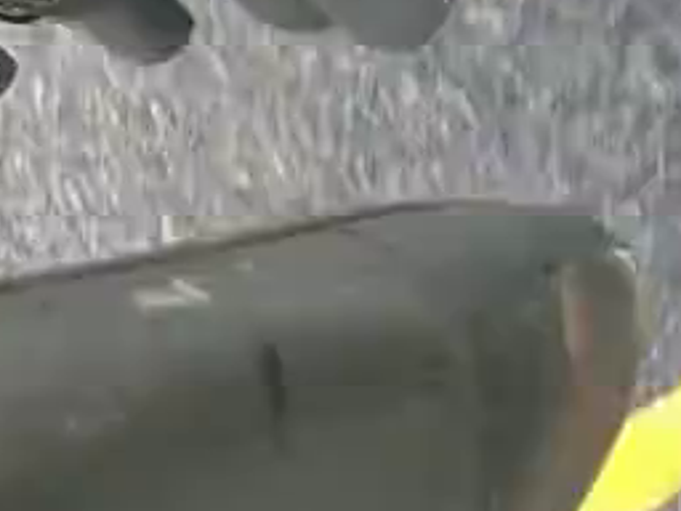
The photo places the spot at (x=437, y=150) at a depth of 65.5 centimetres.
In this image, the depth of the spot at (x=131, y=208) is roughly 72.5 centimetres.
Between the spot at (x=631, y=485) and the spot at (x=437, y=150), the distance is 20.3 centimetres.
The distance from the camera to the spot at (x=304, y=94) comes out to 68.9 centimetres.
The scene depth at the spot at (x=509, y=107) is 64.2 centimetres.
